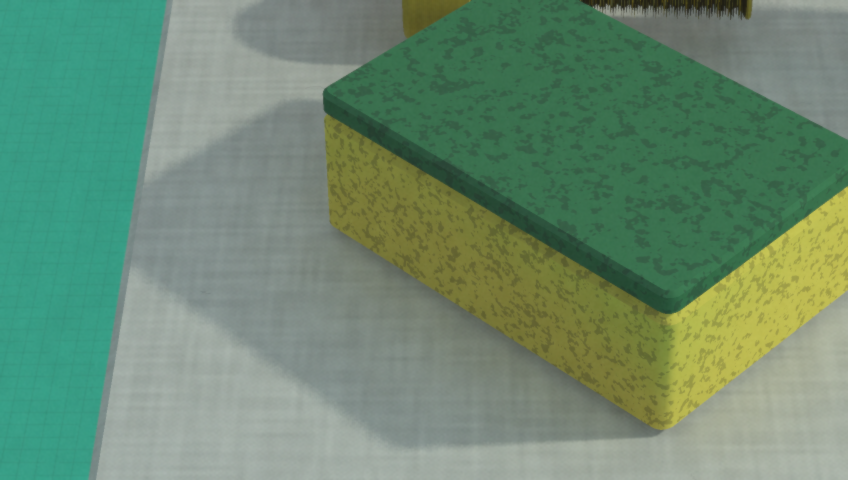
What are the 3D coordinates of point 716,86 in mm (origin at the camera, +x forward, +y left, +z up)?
(525, -62, 32)

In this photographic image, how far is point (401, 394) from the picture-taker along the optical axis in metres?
0.51

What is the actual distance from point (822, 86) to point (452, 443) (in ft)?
0.49

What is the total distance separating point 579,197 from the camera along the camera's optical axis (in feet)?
1.63

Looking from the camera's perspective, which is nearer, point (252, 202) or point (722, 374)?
point (722, 374)

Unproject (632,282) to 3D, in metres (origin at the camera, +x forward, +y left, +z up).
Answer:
(0.479, -0.040, -0.008)

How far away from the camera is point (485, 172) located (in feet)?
1.65

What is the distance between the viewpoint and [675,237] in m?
0.49

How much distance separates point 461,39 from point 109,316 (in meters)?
1.27

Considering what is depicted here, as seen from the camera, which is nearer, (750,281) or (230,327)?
(750,281)

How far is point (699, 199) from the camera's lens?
49.6 centimetres

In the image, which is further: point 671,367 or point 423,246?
point 423,246

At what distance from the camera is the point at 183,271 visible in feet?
1.77

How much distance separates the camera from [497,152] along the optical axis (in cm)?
50.9

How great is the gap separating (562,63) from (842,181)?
67 mm

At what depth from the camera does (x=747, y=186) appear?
49.9 centimetres

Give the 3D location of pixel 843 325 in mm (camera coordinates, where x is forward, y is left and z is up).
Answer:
(523, -88, -18)

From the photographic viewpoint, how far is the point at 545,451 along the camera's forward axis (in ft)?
1.63

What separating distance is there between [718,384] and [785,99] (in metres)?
0.10

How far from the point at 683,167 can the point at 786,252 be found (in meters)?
0.03

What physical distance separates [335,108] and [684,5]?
11.0 cm
